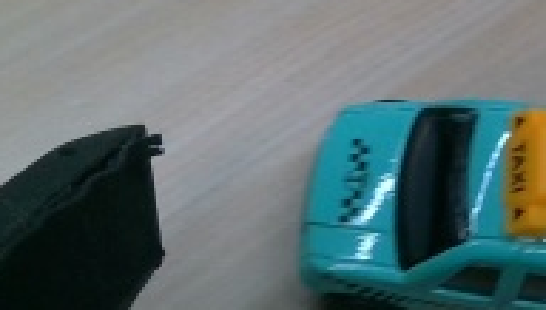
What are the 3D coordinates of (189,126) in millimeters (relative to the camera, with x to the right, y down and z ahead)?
(-17, -6, 140)

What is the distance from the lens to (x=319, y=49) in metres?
0.14

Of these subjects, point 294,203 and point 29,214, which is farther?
point 294,203

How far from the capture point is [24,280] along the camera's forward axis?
0.223ft

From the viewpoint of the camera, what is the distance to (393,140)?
0.356ft

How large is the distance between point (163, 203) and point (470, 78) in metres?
0.07

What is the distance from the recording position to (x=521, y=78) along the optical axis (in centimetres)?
13.5

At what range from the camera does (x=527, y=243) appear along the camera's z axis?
0.09 meters

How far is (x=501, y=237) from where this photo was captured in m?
0.09

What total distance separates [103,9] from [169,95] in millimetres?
30

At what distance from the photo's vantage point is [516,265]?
0.306 feet

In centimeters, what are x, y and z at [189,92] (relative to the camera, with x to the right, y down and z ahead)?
(-1.8, -1.4, 14.4)

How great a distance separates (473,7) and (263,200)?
0.07 m

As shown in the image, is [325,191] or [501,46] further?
[501,46]

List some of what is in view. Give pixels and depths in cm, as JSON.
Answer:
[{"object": "toy taxi", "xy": [490, 220], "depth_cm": 9.6}]

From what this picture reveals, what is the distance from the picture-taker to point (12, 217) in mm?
70

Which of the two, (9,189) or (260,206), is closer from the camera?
(9,189)
